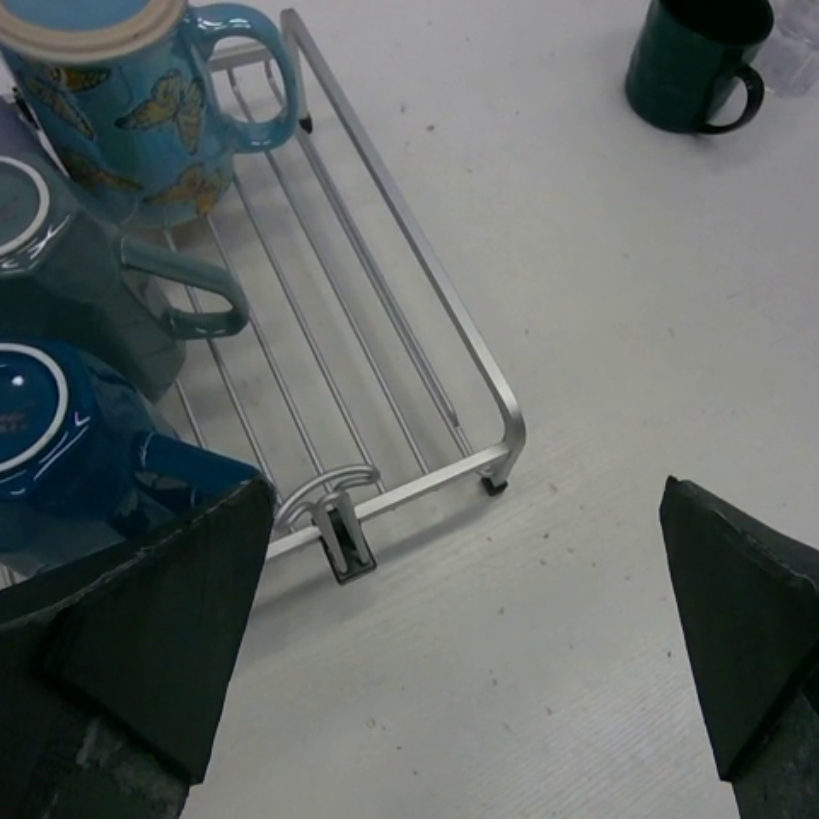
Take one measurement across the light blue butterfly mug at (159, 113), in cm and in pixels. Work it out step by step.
Real size ~ 12.3 cm
Edges: (34, 113), (297, 113)
Size in pixels = 297 - 34 = 263 px
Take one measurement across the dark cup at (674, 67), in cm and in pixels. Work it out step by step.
Real size ~ 8.8 cm
Edges: (630, 67), (749, 67)
Size in pixels = 749 - 630 = 119 px
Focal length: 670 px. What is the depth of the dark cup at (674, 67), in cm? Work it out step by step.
Distance = focal length * real size / size in pixels = 670 * 8.8 / 119 = 49.5 cm
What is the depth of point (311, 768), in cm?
31.9
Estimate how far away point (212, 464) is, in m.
0.256
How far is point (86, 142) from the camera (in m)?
0.308
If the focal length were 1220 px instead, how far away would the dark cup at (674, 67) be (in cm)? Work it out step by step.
Distance = focal length * real size / size in pixels = 1220 * 8.8 / 119 = 90.2 cm
